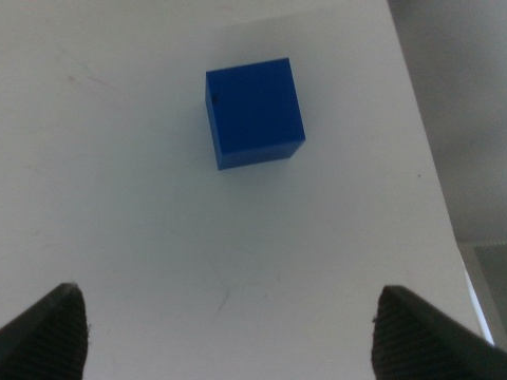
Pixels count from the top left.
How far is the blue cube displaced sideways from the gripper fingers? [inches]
right by 0.8 inches
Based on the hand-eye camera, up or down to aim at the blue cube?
up
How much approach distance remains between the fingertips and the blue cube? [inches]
roughly 6.7 inches
